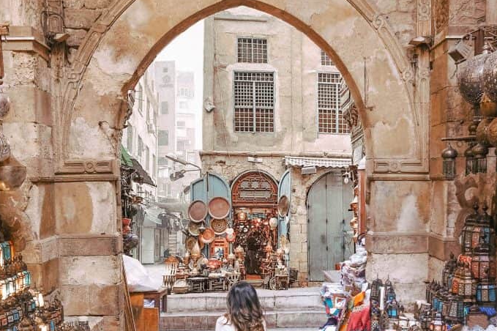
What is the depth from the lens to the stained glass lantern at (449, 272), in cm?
642.2
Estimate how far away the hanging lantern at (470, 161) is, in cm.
597.7
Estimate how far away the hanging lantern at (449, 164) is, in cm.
674.6
